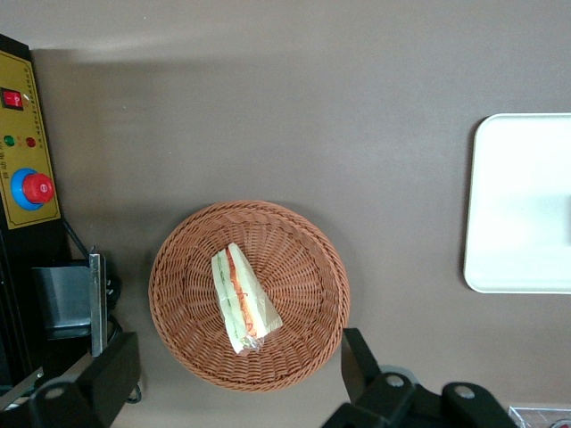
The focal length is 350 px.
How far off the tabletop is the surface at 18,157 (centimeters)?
7.8 centimetres.
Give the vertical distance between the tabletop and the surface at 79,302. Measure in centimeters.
6.2 centimetres.
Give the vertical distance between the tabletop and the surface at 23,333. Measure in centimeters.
12.8 centimetres.
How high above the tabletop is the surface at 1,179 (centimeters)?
11.4 centimetres.
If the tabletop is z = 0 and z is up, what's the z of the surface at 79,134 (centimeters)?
0.0 centimetres.
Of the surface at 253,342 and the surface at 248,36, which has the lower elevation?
The surface at 248,36.
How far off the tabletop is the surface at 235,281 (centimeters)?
7.6 centimetres.
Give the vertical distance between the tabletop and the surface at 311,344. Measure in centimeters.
3.1 centimetres.
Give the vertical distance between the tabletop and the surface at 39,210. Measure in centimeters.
6.0 centimetres.
